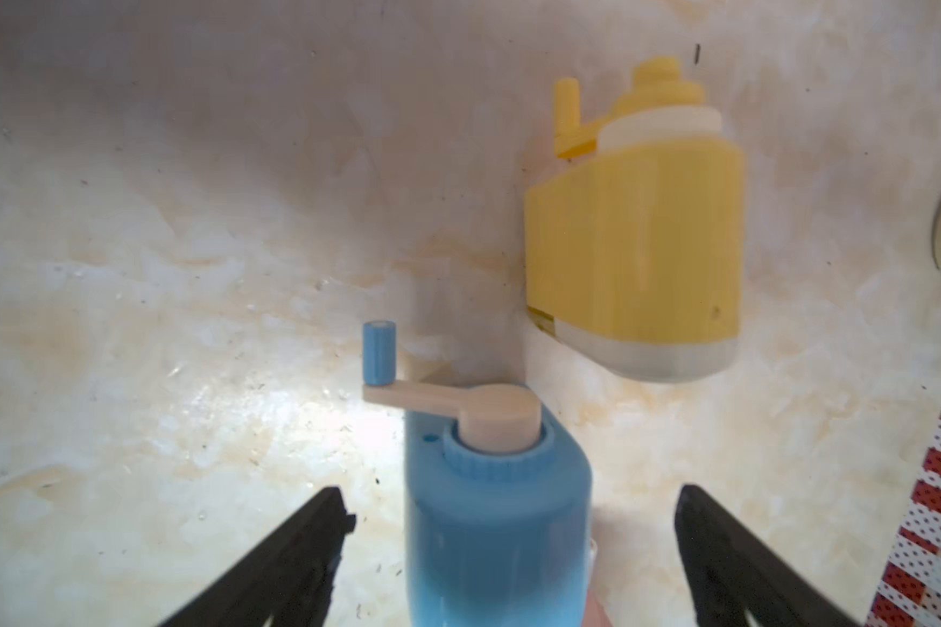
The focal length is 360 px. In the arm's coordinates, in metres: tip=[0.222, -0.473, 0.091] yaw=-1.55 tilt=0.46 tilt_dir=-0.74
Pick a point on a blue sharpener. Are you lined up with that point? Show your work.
Blue sharpener: pixel (497, 518)
Going straight down, the gripper lands at: (508, 505)
Gap right in the image ≈ -0.005 m
Gap up in the image ≈ 0.001 m
Image right, in the arm's axes = (cos(yaw), sin(yaw)) = (cos(-1.55), sin(-1.55)) = (0.021, -1.000)
Image up, in the arm's axes = (-sin(yaw), cos(yaw)) = (1.000, 0.021)
Move = gap right × image right + gap up × image up = -0.005 × (0.021, -1.000) + 0.001 × (1.000, 0.021) = (0.001, 0.005) m
Target = tip + move = (0.222, -0.473) + (0.001, 0.005) = (0.223, -0.468) m
Distance to move = √(0.001² + 0.005²) = 0.005 m
Lined up (within 0.02 m)? 0.005 < 0.02, so yes
